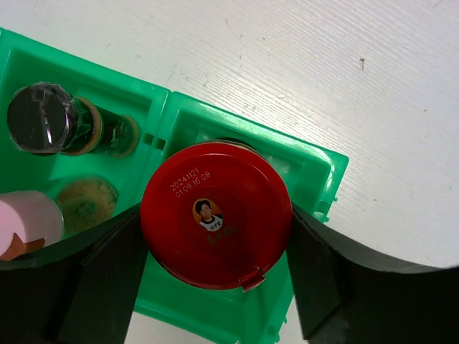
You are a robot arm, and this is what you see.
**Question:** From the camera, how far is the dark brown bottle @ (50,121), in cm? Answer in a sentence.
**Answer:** The dark brown bottle @ (50,121) has a depth from the camera of 15 cm.

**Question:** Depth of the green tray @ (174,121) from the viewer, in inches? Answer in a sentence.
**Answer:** The camera is separated from the green tray @ (174,121) by 7 in.

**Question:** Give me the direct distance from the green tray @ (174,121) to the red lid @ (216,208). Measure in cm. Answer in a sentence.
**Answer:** A straight line from the green tray @ (174,121) to the red lid @ (216,208) would be 9 cm long.

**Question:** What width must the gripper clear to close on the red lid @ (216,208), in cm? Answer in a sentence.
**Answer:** The width across the red lid @ (216,208) works out to 6 cm.

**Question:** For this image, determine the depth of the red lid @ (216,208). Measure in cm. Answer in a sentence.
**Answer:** The camera is separated from the red lid @ (216,208) by 11 cm.

